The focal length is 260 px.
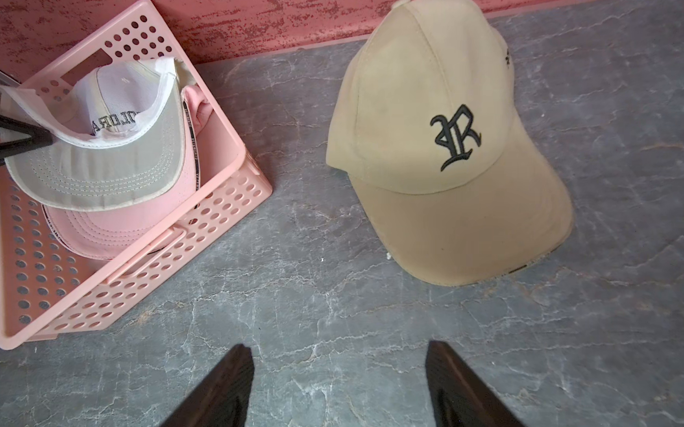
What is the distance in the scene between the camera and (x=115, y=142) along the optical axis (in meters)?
0.307

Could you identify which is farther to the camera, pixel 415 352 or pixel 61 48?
pixel 61 48

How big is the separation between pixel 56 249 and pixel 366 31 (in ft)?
1.555

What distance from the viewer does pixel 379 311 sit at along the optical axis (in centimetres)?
24.4

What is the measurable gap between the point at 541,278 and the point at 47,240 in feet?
1.655

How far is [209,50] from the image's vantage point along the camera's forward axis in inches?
16.68

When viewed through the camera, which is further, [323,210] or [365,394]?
[323,210]

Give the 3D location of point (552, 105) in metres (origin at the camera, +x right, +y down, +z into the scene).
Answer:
(0.218, -0.105, 0.277)

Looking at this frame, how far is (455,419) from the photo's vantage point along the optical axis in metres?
0.077

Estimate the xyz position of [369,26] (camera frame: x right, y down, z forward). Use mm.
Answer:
(40, -254, 383)

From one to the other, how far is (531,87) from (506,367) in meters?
0.262

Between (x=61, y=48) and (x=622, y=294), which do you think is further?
(x=61, y=48)

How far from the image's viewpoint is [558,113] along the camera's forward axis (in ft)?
0.895

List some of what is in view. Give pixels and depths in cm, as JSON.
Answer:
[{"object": "beige cap", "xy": [413, 79], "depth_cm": 20.8}, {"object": "white cap", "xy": [106, 169], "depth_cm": 30.7}]

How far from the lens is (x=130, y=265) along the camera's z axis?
8.79 inches

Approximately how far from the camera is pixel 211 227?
0.894ft

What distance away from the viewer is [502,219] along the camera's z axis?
22.1cm

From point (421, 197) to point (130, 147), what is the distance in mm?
337
